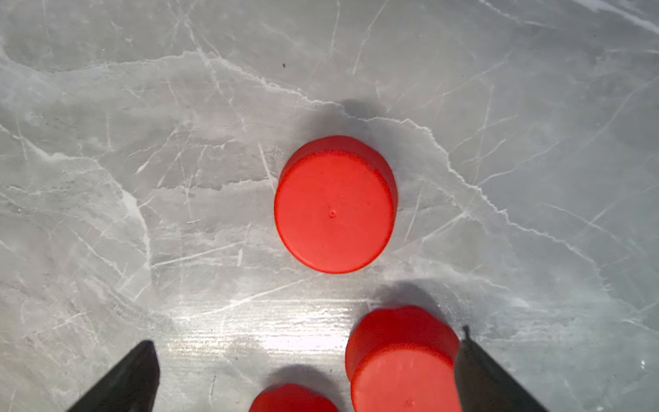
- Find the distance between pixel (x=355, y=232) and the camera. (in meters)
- 0.183 meters
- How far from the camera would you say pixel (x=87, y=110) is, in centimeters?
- 20.9 centimeters
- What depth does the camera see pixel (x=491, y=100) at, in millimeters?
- 188 millimeters
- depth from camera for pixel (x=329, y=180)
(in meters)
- 0.176 meters
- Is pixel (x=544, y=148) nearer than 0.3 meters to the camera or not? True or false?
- True
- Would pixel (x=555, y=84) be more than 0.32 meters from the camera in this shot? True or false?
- False
